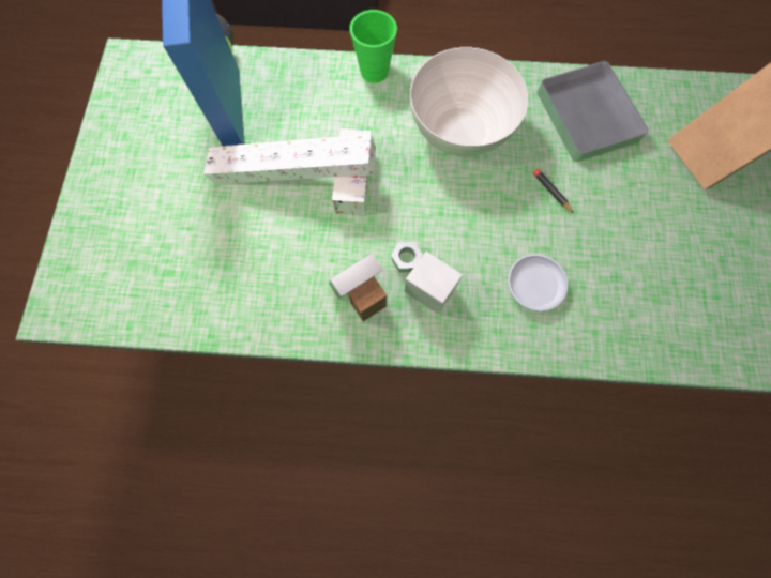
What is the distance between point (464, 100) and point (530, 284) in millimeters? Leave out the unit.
316
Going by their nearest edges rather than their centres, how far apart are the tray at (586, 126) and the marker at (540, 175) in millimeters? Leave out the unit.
58
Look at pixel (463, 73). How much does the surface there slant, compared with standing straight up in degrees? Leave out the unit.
27
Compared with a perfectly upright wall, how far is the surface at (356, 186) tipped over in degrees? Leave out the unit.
90
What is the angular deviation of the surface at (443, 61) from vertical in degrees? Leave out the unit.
10
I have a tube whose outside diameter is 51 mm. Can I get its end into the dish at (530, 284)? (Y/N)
Y
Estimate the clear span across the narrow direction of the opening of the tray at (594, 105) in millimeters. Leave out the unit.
115
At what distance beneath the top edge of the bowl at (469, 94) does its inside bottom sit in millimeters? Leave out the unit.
79
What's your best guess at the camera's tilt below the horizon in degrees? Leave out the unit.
73
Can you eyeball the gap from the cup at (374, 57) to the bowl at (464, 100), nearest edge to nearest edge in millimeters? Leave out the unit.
61
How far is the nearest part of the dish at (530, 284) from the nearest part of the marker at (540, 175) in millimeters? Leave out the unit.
87
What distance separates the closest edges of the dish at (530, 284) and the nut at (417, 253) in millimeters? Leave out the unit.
123
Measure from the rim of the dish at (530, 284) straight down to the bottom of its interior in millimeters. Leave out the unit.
11
